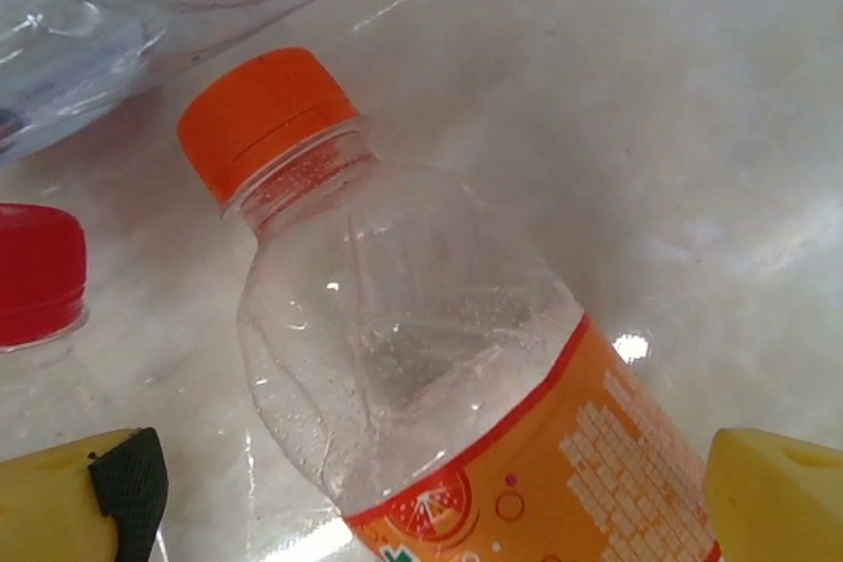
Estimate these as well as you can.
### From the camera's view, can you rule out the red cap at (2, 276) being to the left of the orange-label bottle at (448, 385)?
no

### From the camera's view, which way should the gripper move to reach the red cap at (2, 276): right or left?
left

